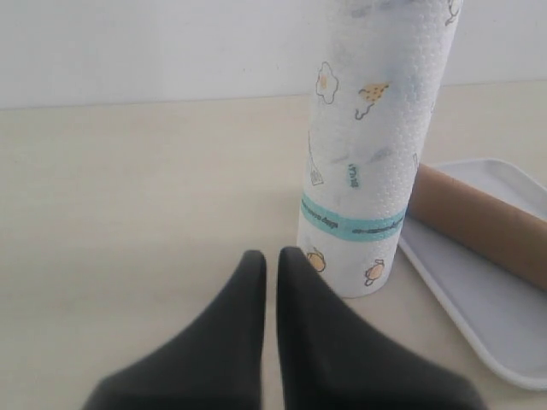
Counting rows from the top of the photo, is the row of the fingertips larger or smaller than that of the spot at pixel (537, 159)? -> The row number is larger for the fingertips.
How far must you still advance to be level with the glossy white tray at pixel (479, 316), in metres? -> Only counting the approach direction, the glossy white tray at pixel (479, 316) is forward of the fingertip plane by 0.17 metres.
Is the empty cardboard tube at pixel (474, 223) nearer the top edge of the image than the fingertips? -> Yes.
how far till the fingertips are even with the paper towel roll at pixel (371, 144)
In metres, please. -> The forward distance from the fingertips along the gripper's pointing direction to the paper towel roll at pixel (371, 144) is 0.16 metres.
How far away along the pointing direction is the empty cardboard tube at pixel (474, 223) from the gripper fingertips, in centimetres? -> Looking down the gripper's axis, the fingertips are behind the empty cardboard tube at pixel (474, 223) by 23 centimetres.
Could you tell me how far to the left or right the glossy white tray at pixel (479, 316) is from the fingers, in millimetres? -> To line the gripper up with the glossy white tray at pixel (479, 316), it needs to move 157 millimetres right.
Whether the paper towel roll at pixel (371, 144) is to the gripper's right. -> Yes
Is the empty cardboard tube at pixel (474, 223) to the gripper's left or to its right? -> Aligning the TCP with the empty cardboard tube at pixel (474, 223) requires a shift to the right.
